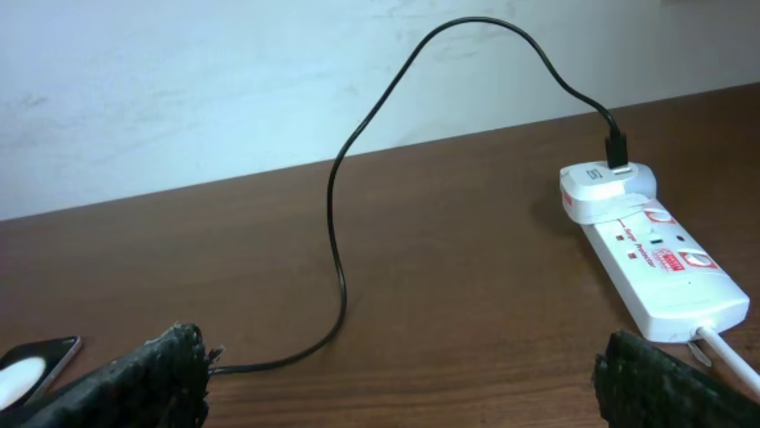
Question: sideways and vertical correction to aim the gripper at the phone at (32, 364)?
Answer: 32.7 centimetres left, then 21.2 centimetres down.

Question: I need the approach-axis distance from the fingertips to the phone at (32, 364).
Answer: ~19.2 centimetres.

